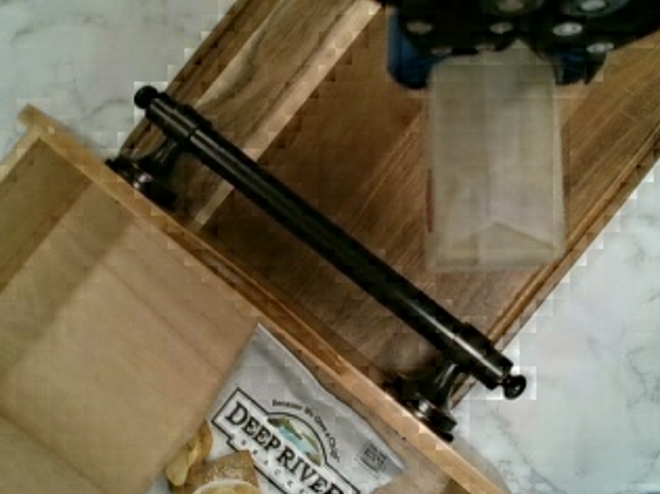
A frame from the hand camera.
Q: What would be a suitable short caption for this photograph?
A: Snack bag in a wooden drawer
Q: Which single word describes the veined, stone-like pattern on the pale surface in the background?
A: Marble
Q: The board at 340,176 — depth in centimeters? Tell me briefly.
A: Somewhere near 47.4 cm.
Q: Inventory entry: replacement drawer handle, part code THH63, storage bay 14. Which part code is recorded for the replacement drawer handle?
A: THH63
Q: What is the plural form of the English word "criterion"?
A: Criteria
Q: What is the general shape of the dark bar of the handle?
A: Long, straight cylinder
